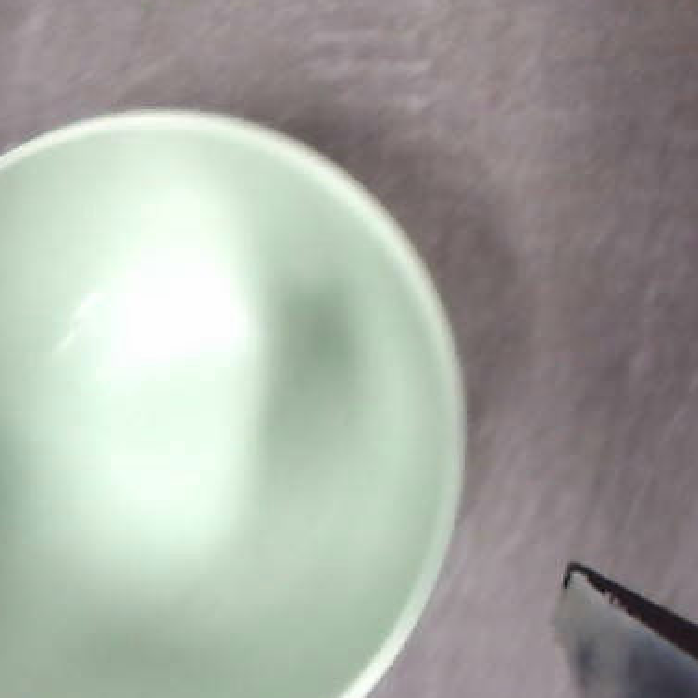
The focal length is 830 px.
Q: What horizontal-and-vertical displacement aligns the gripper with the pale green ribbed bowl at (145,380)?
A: 3.5 cm to the left, 0.1 cm up
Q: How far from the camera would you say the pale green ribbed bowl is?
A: 22.8 cm
